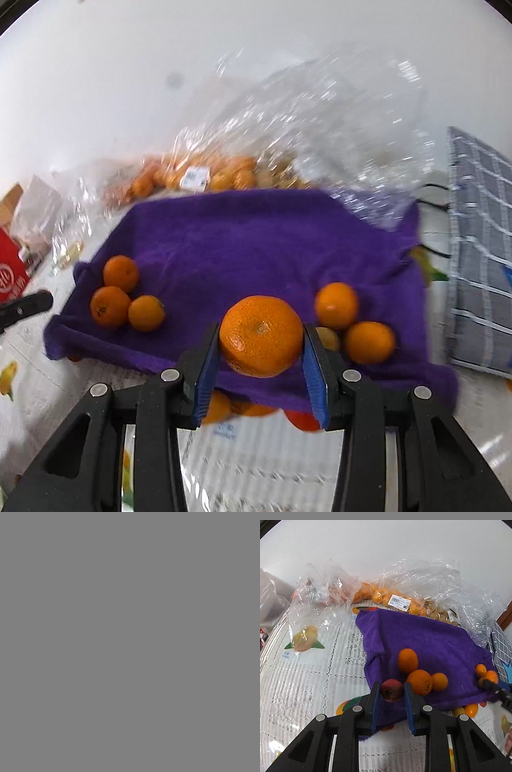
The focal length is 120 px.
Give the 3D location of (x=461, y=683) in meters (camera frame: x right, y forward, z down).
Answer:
(0.164, 0.217, 0.080)

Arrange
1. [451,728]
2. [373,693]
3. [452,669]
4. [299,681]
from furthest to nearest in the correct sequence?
[452,669] → [299,681] → [373,693] → [451,728]

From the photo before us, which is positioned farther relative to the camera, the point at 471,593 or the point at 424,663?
the point at 471,593

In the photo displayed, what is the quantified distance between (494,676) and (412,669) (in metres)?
0.184

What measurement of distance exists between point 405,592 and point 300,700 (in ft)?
1.197

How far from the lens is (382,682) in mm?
150

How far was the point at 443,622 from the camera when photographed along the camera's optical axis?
0.297 meters

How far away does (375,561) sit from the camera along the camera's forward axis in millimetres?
316

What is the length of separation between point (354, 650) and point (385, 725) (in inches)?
5.38

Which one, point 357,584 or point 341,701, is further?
point 357,584

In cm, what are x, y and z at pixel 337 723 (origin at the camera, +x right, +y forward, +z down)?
(-3.3, 6.5, 5.1)

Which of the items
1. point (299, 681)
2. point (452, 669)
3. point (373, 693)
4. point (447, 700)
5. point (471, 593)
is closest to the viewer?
point (373, 693)

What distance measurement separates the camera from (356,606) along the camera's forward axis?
313 mm

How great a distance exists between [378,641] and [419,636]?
12.8cm

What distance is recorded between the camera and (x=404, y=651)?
0.190m

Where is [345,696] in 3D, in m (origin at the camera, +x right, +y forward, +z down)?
(-0.060, 0.158, 0.072)

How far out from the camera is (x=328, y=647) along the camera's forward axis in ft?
0.678

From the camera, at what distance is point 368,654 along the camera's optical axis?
164 mm

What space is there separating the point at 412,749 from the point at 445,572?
1.565 feet

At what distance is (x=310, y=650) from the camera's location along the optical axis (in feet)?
0.629

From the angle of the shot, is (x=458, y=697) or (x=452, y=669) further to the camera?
(x=452, y=669)

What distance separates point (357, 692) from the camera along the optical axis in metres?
0.168

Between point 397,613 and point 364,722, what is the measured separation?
23.8cm
